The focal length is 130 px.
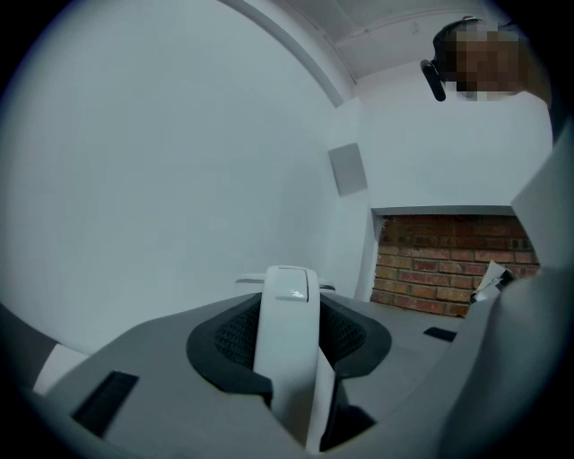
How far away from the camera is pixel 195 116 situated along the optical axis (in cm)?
20.9

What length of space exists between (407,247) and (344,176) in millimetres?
448

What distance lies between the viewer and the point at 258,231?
0.34 meters

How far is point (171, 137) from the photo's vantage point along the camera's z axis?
185 mm

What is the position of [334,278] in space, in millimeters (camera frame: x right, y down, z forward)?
(204, 204, 514)

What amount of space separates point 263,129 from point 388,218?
0.69 meters

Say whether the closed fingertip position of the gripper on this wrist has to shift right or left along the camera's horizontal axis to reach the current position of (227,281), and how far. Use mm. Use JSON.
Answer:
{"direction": "left", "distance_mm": 136}

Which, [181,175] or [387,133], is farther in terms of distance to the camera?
[387,133]

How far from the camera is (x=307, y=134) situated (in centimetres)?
46.8

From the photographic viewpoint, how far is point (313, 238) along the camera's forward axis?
0.50 metres

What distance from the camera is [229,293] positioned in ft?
0.92

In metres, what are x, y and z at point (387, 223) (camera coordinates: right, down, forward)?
(0.528, -0.023, 0.597)

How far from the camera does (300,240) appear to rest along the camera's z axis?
1.456 ft

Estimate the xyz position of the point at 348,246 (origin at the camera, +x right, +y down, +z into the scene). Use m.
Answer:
(0.262, 0.074, 0.527)

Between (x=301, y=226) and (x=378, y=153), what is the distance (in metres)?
0.61

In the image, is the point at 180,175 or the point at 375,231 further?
the point at 375,231

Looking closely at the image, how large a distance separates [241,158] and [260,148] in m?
0.07

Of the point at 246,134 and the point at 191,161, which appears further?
the point at 246,134

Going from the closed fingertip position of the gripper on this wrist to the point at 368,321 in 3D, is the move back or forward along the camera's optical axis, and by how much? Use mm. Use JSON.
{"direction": "back", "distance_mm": 63}

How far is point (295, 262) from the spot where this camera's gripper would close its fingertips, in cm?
32.6

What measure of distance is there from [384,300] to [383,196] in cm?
47.3

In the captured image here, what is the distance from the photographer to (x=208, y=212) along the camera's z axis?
250mm

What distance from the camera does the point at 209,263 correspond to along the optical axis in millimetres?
252

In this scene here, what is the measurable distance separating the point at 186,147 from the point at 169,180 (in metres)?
0.07

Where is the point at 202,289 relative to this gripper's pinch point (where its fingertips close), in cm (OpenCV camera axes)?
(-17.7, 7.2, 13.0)

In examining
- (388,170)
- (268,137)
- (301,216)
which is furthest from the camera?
(388,170)

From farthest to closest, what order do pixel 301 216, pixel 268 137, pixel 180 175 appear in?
pixel 301 216
pixel 268 137
pixel 180 175
